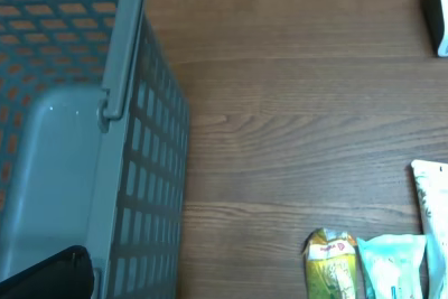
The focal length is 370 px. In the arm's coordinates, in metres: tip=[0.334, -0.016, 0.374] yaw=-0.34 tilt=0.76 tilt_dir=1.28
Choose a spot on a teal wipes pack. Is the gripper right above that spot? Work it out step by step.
Teal wipes pack: at (392, 253)
Where the gripper would land: (291, 255)
Error right in the picture ≈ 0.120 m
Error up in the picture ≈ 0.003 m
Picture right, in the arm's axes = (cos(yaw), sin(yaw)) = (cos(-0.34), sin(-0.34)) = (0.943, -0.333)
Picture up, in the arm's axes = (-sin(yaw), cos(yaw)) = (0.333, 0.943)
Move = error right * picture right + error up * picture up = 0.120 * (0.943, -0.333) + 0.003 * (0.333, 0.943) = (0.114, -0.037) m
Target = tip + move = (0.334, -0.016) + (0.114, -0.037) = (0.448, -0.053) m
Length of the move = sqrt(0.114^2 + (-0.037)^2) = 0.120 m
Lined up (within 0.02 m)? 0.120 >= 0.02, so no
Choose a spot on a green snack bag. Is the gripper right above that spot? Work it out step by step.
Green snack bag: at (329, 251)
Where the gripper would land: (291, 255)
Error right in the picture ≈ 0.045 m
Error up in the picture ≈ 0.005 m
Picture right, in the arm's axes = (cos(yaw), sin(yaw)) = (cos(-0.34), sin(-0.34)) = (0.943, -0.333)
Picture up, in the arm's axes = (-sin(yaw), cos(yaw)) = (0.333, 0.943)
Move = error right * picture right + error up * picture up = 0.045 * (0.943, -0.333) + 0.005 * (0.333, 0.943) = (0.044, -0.010) m
Target = tip + move = (0.334, -0.016) + (0.044, -0.010) = (0.378, -0.026) m
Length of the move = sqrt(0.044^2 + (-0.010)^2) = 0.045 m
Lined up (within 0.02 m)? 0.045 >= 0.02, so no
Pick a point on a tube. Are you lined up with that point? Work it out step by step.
Tube: at (441, 178)
Where the gripper would land: (291, 255)
Error right in the picture ≈ 0.189 m
Error up in the picture ≈ 0.093 m
Picture right, in the arm's axes = (cos(yaw), sin(yaw)) = (cos(-0.34), sin(-0.34)) = (0.943, -0.333)
Picture up, in the arm's axes = (-sin(yaw), cos(yaw)) = (0.333, 0.943)
Move = error right * picture right + error up * picture up = 0.189 * (0.943, -0.333) + 0.093 * (0.333, 0.943) = (0.209, 0.025) m
Target = tip + move = (0.334, -0.016) + (0.209, 0.025) = (0.543, 0.009) m
Length of the move = sqrt(0.209^2 + 0.025^2) = 0.210 m
Lined up (within 0.02 m)? 0.210 >= 0.02, so no
